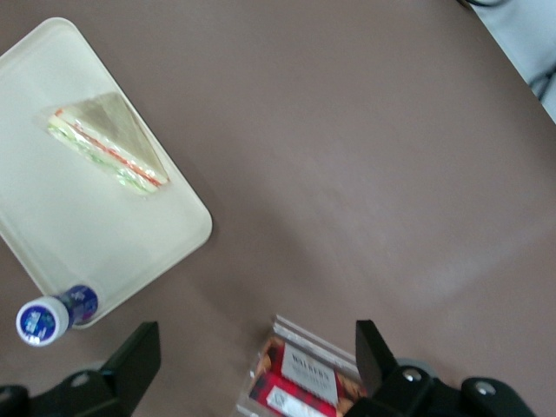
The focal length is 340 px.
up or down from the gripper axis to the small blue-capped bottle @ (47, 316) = down
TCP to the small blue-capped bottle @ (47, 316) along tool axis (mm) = 232
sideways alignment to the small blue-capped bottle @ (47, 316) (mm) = left 275
